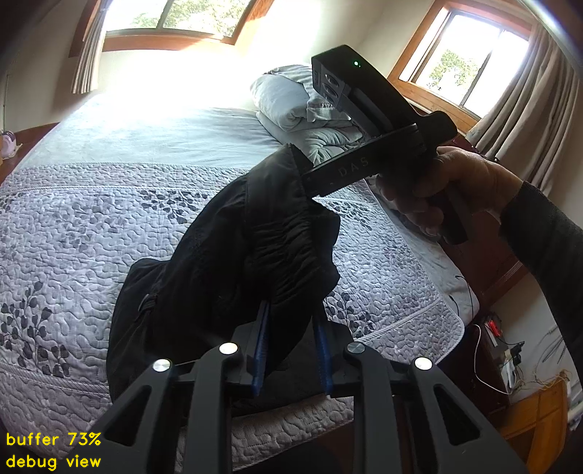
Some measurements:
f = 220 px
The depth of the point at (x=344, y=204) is 82 centimetres.
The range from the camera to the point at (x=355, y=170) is 13 centimetres.
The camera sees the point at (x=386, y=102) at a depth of 12 centimetres.
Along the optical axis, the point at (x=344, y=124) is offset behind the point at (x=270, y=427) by 76 centimetres.
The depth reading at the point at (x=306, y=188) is 15 centimetres.
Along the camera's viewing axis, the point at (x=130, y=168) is 53 centimetres out.
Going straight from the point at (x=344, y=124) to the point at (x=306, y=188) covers 108 centimetres.
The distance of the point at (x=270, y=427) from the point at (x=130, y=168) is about 74 centimetres.
